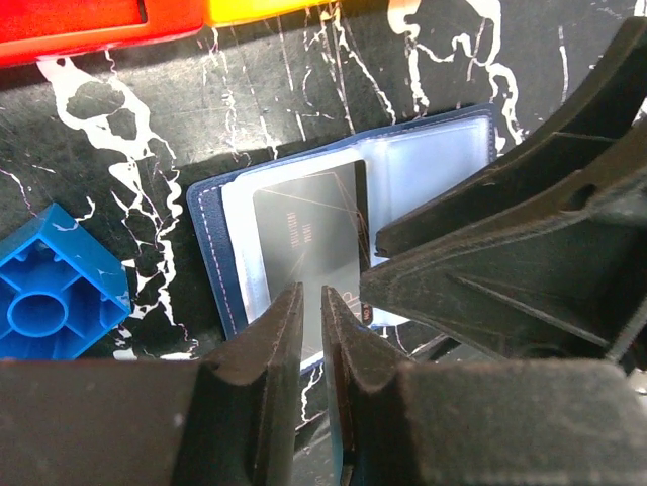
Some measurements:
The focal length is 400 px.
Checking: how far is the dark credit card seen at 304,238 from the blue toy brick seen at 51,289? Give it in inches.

Straight line: 3.7in.

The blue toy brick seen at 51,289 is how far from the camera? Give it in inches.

Around 4.0in.

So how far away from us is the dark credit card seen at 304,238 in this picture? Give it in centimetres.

Around 16.8cm.

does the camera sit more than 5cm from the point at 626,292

Yes.

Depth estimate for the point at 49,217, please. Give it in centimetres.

About 11.2cm.

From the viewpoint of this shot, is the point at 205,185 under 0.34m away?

Yes.

